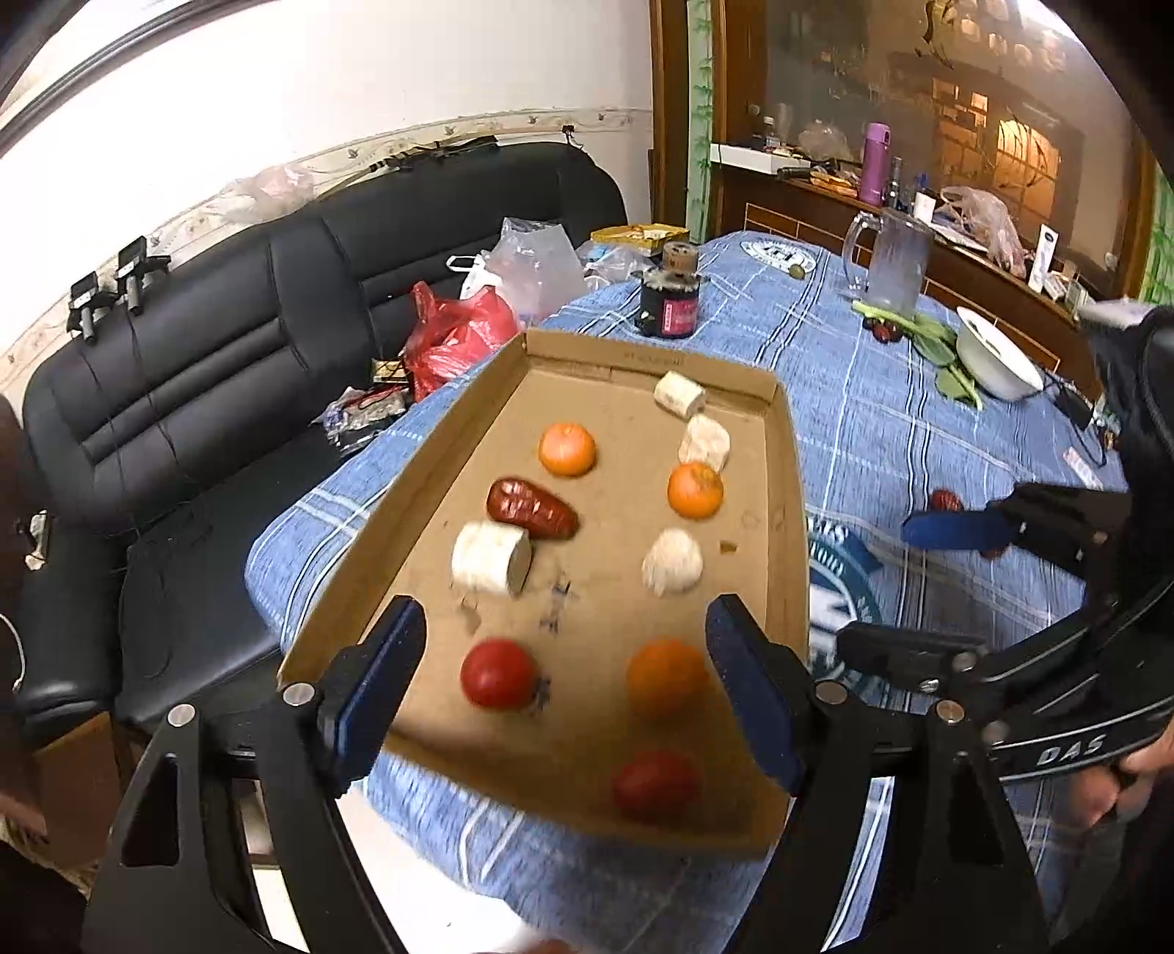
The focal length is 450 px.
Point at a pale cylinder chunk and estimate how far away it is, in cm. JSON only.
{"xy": [491, 559], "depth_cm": 19.7}
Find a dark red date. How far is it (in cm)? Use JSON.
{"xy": [530, 511], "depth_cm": 22.4}
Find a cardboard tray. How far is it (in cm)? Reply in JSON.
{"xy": [785, 468], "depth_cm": 25.1}
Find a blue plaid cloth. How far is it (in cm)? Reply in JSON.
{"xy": [882, 411], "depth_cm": 32.3}
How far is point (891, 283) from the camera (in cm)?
42.5
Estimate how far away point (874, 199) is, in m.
0.76
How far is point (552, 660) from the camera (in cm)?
19.3
